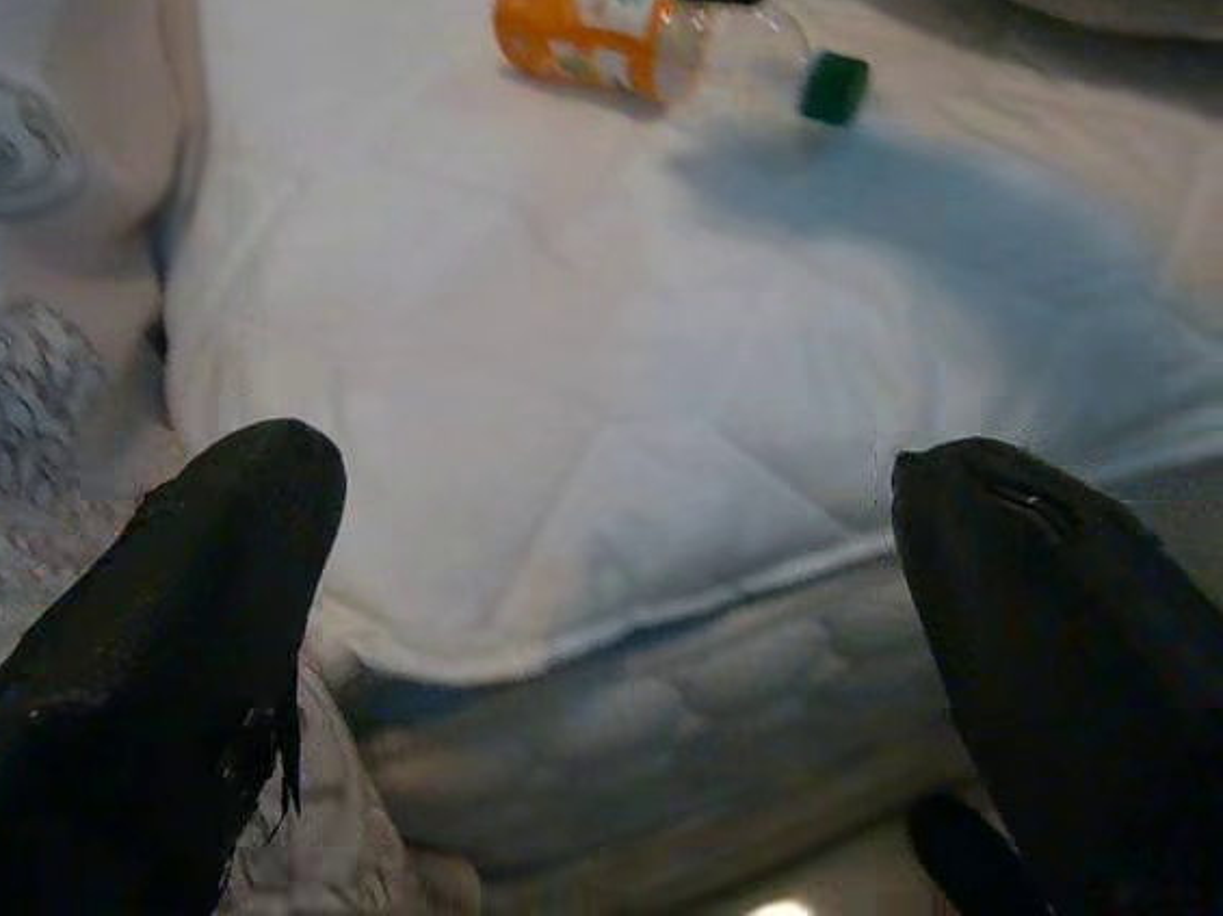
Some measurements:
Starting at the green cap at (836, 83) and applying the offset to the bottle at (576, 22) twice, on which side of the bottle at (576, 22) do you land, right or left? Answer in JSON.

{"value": "left"}

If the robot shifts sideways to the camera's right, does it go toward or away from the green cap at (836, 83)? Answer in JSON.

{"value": "toward"}

